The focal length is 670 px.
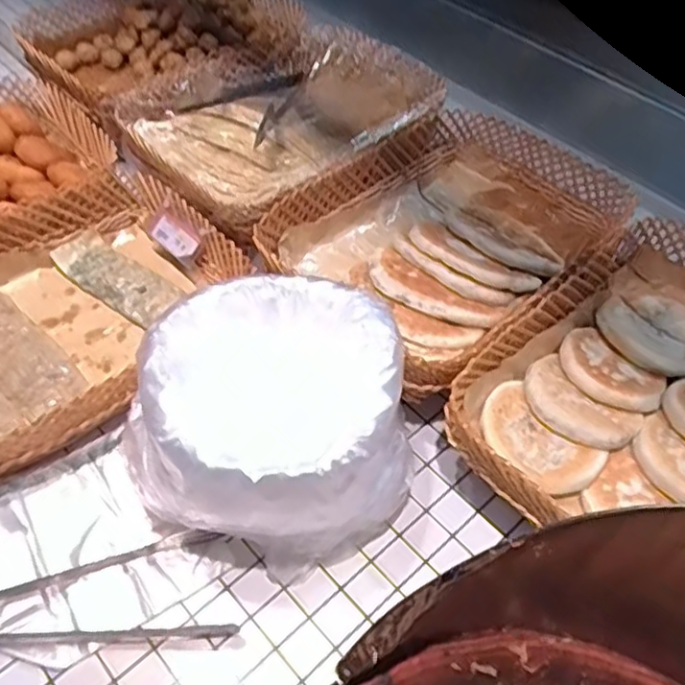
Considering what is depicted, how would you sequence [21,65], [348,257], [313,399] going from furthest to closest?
[21,65] → [348,257] → [313,399]

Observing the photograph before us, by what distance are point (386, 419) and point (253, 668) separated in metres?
0.26

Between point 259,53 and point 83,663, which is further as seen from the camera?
point 259,53

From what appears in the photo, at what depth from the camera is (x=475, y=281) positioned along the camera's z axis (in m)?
0.74

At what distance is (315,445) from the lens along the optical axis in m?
0.52

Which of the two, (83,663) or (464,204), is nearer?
(83,663)

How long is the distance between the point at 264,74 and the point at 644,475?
26.57 inches

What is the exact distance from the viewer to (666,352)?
713 millimetres

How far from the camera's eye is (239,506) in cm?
52.0

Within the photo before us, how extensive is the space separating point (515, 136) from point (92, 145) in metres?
0.53

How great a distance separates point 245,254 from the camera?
755mm

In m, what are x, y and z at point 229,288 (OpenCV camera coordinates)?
(-0.102, -0.049, 0.612)

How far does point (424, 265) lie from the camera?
749 millimetres

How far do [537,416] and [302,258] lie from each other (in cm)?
30.9

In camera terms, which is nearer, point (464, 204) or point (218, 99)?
point (218, 99)

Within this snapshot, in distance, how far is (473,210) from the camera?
872 mm

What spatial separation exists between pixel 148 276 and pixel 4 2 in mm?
457

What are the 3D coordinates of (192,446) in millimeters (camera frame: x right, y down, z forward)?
(-114, 79, 512)

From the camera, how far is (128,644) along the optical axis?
23.47 inches

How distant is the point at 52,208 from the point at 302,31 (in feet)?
1.42

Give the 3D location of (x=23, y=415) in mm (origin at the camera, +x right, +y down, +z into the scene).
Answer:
(-329, 76, 696)

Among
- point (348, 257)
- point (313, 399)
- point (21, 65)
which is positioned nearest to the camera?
point (313, 399)

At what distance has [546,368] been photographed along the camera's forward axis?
68.9cm
